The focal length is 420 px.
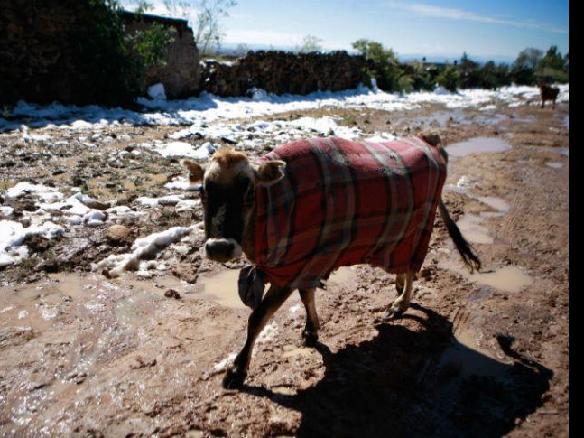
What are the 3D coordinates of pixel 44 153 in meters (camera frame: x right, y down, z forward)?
(-4.27, -1.12, 7.07)

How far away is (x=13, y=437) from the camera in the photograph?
2.27m

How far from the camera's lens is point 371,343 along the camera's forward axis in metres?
3.35

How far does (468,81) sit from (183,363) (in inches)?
1274

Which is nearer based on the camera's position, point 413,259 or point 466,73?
point 413,259

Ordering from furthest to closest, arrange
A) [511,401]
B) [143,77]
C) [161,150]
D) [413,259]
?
[143,77], [161,150], [413,259], [511,401]

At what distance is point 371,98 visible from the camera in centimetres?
2078

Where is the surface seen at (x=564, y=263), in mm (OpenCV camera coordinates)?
(3053, 496, 4796)

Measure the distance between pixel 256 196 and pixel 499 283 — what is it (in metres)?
2.97

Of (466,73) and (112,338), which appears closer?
(112,338)

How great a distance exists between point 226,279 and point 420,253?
1886 millimetres

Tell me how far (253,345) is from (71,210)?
11.0 ft

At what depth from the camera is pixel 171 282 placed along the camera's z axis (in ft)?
13.3

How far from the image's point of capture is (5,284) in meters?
3.67

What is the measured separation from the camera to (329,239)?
9.69ft

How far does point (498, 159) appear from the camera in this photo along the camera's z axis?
366 inches

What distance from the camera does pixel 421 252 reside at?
370cm

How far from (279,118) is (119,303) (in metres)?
10.0

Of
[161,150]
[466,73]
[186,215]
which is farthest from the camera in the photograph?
[466,73]

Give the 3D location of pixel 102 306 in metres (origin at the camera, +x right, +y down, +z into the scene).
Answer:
(-1.63, 0.75, 3.53)

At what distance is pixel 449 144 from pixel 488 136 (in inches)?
82.5

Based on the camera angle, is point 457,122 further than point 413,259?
Yes

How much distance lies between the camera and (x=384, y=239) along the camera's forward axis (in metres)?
3.31
